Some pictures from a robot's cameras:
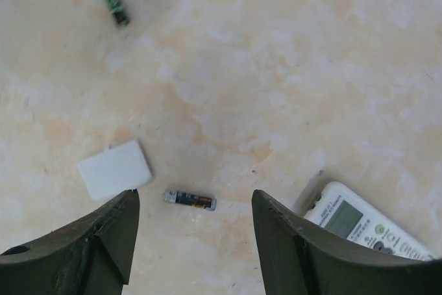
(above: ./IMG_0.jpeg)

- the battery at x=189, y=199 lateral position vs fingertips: left: 0.6 centimetres
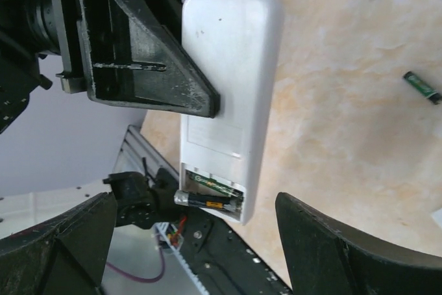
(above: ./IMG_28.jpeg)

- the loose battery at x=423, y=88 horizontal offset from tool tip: right: 22.3 centimetres
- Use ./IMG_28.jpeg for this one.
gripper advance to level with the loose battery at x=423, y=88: 14.8 centimetres
